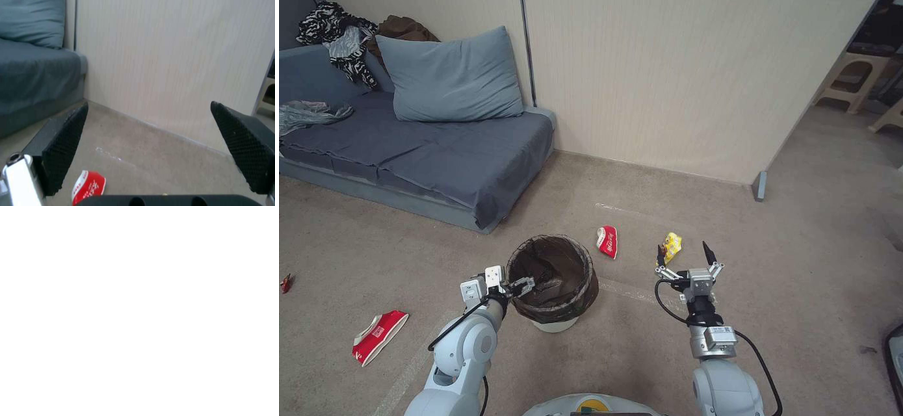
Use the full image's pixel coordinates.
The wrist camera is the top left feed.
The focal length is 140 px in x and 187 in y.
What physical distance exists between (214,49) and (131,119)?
2.151 ft

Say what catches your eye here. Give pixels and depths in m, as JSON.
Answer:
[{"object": "red-and-white packet", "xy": [88, 186], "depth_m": 0.482}]

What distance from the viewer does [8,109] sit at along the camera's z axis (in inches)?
23.58

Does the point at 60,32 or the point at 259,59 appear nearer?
the point at 259,59

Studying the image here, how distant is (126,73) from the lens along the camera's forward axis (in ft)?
3.427

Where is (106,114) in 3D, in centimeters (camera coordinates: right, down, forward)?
(-24.0, 6.1, 105.5)

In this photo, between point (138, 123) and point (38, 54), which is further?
point (138, 123)

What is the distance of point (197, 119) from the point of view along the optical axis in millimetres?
965

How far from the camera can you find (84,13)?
1028 mm

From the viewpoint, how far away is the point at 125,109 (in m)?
1.116

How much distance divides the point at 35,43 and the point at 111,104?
60.0 cm

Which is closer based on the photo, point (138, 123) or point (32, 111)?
point (32, 111)

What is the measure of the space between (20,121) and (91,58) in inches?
22.40

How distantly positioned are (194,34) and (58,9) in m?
0.948

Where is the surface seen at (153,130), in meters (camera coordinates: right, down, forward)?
(0.112, 0.146, 1.018)

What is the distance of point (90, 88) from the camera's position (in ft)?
3.823

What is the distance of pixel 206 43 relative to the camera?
835 mm

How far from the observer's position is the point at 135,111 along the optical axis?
109.7 centimetres
